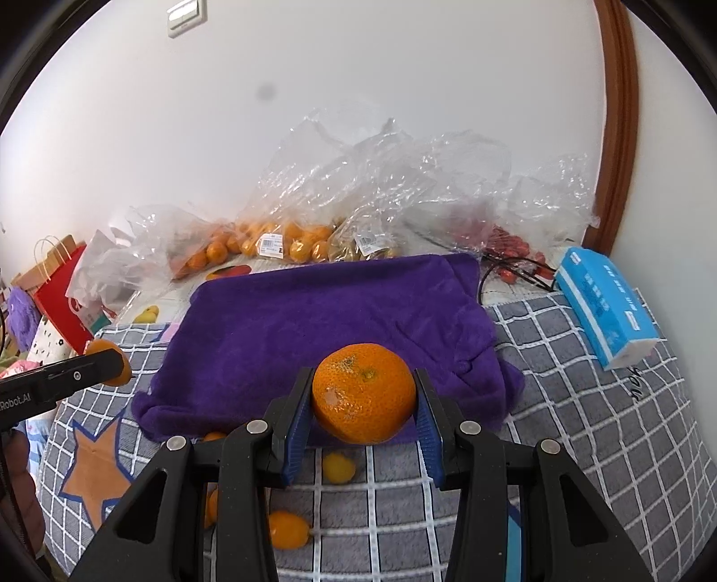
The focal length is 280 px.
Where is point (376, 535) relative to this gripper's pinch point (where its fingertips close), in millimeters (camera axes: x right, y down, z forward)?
(8, 129, 18)

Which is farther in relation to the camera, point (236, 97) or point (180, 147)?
point (180, 147)

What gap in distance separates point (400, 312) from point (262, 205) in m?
0.28

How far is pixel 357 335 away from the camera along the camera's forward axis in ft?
0.96

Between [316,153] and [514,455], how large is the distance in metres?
0.40

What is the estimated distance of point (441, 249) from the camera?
1.213ft

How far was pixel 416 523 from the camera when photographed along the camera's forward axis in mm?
152

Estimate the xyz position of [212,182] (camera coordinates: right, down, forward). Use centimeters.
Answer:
(-28.9, -23.3, 43.2)

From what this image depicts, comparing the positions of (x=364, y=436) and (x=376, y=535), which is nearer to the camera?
(x=364, y=436)

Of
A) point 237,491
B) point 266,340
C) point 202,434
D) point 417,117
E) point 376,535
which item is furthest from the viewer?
point 417,117

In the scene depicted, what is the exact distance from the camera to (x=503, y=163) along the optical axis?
0.24m

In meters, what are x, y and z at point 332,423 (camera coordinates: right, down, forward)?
(-0.011, 0.042, 0.091)

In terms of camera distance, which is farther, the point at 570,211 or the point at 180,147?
the point at 180,147

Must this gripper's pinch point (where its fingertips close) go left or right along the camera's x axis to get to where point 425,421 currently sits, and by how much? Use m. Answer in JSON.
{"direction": "right", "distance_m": 0.020}

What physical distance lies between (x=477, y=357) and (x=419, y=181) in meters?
0.22

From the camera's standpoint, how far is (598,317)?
0.740ft

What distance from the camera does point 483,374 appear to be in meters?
0.22

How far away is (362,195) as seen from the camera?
0.37 meters

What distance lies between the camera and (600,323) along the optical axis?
0.724 feet

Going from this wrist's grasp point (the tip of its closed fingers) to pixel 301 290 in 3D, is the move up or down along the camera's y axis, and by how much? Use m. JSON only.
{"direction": "up", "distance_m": 0.055}

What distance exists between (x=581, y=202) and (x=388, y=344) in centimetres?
37.2

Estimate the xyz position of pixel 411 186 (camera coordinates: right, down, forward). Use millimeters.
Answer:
(61, -152, 327)

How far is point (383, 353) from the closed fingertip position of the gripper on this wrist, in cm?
3.1

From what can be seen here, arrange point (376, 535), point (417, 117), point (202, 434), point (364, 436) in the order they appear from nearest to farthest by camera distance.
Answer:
point (364, 436), point (376, 535), point (202, 434), point (417, 117)

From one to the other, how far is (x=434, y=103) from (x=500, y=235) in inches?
9.27

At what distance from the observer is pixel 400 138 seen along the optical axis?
1.230ft

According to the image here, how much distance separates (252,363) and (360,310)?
0.441ft
